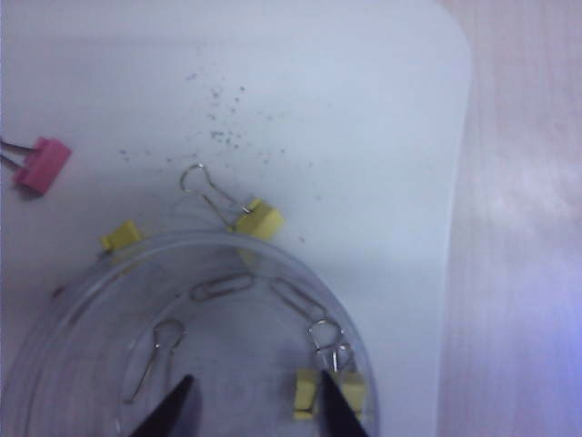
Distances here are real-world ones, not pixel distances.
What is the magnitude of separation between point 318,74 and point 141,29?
10.3 cm

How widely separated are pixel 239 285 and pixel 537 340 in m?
0.163

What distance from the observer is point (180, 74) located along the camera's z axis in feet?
0.719

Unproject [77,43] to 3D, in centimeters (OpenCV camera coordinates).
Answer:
(-12.2, -9.8, 23.0)

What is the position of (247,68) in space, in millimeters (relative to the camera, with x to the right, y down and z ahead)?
(-27, -79, 218)

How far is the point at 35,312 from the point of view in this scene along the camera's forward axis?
182 mm

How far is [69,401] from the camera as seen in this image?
169 millimetres

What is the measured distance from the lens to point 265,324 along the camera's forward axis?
17.5 centimetres

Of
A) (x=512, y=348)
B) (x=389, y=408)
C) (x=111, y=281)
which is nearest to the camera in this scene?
(x=389, y=408)

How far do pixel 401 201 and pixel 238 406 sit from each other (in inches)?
4.40

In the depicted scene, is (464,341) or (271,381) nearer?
(271,381)

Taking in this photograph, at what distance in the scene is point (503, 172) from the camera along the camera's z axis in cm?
25.4

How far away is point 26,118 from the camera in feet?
0.706

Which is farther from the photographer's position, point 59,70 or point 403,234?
point 59,70

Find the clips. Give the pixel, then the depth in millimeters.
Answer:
(306, 390), 160 millimeters

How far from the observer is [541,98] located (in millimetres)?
270

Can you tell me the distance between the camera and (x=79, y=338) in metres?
0.177

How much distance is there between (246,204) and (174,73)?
0.282 ft
